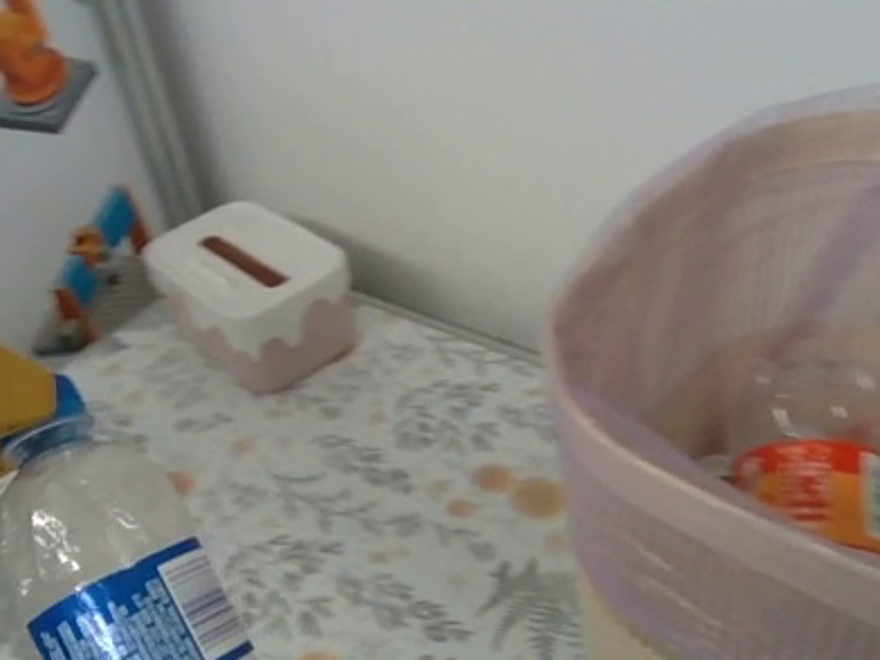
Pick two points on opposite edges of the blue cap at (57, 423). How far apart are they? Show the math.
Physical span ~ 2.8 cm
Edge pixels: (26, 462), (80, 396)
Span in pixels = sqrt((80 - 26)**2 + (462 - 396)**2) = 85 px
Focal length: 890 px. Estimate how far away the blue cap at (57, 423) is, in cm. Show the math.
Distance = focal length * physical span / span in pixels = 890 * 2.8 / 85 = 29.3 cm
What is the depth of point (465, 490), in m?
0.663
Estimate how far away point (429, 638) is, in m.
0.573
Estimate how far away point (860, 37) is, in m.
0.491
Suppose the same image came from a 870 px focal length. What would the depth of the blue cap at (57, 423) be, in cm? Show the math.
Distance = focal length * physical span / span in pixels = 870 * 2.8 / 85 = 28.7 cm
